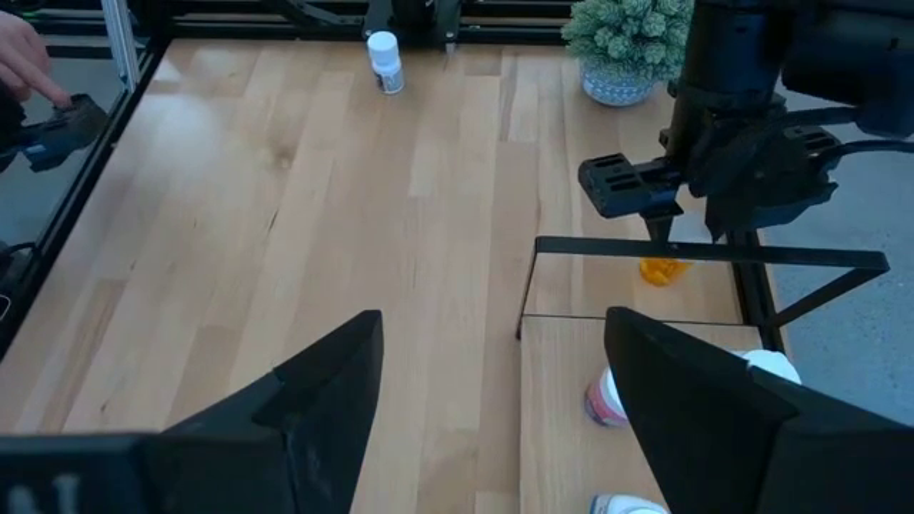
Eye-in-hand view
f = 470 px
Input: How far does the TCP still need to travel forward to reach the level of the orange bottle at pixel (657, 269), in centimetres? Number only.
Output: 31.5
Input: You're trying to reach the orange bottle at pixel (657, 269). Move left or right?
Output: right
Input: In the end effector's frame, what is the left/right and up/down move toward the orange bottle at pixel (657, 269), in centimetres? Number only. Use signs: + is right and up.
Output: (18.3, -11.2)
